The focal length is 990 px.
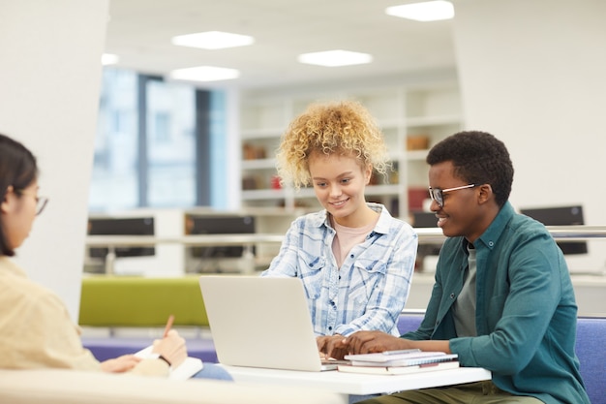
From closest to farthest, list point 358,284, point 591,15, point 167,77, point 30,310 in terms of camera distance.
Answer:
point 30,310, point 358,284, point 591,15, point 167,77

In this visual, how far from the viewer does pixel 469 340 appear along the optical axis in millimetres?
2428

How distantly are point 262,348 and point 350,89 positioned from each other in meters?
12.4

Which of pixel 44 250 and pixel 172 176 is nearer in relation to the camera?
pixel 44 250

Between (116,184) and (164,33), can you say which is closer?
(164,33)

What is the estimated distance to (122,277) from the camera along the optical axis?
21.2ft

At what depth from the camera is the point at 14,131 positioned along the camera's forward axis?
4215 mm

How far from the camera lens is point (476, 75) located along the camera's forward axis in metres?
9.09

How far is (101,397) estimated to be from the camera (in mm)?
1533

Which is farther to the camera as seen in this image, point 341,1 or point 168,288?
point 341,1

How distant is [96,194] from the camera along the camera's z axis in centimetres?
1482

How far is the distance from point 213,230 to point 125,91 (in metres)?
5.95

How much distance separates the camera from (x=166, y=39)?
11.4 m

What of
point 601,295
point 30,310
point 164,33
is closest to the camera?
point 30,310

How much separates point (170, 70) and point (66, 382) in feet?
41.0

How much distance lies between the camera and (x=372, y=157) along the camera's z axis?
302 cm

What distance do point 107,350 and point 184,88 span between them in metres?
10.4

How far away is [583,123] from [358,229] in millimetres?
6098

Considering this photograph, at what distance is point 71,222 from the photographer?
453 cm

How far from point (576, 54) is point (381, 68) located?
518cm

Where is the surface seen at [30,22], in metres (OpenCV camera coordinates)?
(-1.18, -0.77, 4.28)

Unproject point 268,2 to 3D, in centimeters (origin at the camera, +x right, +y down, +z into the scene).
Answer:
(-32, -188, 934)

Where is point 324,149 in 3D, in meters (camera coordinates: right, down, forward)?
(0.07, -0.16, 2.96)
